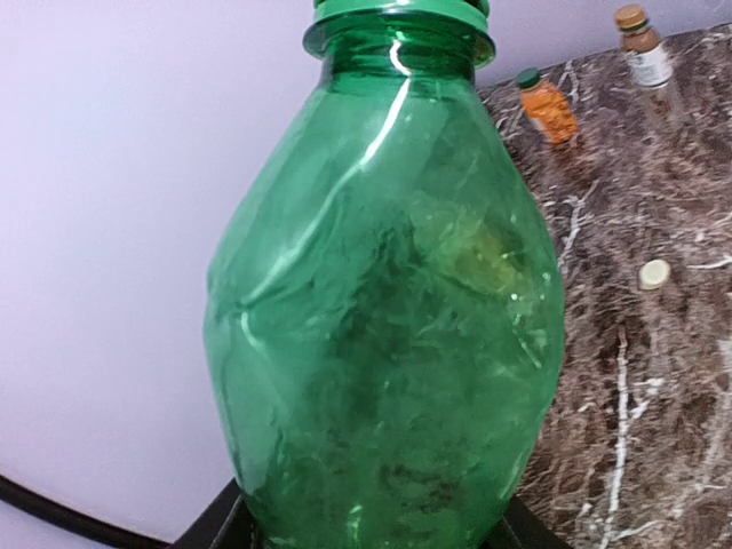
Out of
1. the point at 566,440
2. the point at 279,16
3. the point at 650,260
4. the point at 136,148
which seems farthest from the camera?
the point at 279,16

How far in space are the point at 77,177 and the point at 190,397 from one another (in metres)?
0.38

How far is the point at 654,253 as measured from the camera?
13.06 inches

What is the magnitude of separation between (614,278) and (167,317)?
23.57 inches

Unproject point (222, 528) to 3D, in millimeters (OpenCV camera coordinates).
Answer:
(-26, 49, 62)

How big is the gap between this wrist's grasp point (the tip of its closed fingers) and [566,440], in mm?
303

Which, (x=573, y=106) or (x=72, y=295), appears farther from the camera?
(x=573, y=106)

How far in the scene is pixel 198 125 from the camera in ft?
1.86

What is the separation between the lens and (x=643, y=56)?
316mm

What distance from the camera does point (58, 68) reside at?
422 mm

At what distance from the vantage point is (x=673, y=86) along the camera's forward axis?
32.9 cm

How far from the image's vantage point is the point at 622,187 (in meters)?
0.40

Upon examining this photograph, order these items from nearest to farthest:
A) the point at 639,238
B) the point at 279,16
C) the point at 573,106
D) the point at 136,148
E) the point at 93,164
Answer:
1. the point at 639,238
2. the point at 93,164
3. the point at 136,148
4. the point at 573,106
5. the point at 279,16

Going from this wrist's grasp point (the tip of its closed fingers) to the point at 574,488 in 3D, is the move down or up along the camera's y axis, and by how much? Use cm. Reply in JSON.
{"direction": "down", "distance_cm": 13.2}

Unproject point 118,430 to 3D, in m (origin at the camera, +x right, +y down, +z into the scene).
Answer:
(-0.370, 0.241, 0.500)

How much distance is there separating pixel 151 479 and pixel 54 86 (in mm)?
642

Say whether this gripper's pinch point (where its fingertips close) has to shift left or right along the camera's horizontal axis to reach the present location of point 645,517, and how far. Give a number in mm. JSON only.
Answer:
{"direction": "right", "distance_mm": 228}

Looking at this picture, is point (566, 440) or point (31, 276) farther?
point (31, 276)

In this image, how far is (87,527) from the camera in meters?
0.43

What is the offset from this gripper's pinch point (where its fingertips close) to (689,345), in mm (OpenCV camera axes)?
(295, 9, 167)

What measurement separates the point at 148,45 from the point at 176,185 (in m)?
0.25

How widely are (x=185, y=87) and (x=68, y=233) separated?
11.65 inches

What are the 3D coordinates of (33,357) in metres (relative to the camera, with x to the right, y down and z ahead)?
(-0.469, 0.119, 0.427)

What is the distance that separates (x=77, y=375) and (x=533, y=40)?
1.06 metres

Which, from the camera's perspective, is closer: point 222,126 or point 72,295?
point 72,295

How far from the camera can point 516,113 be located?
0.66 metres

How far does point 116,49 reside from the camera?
1.551 ft
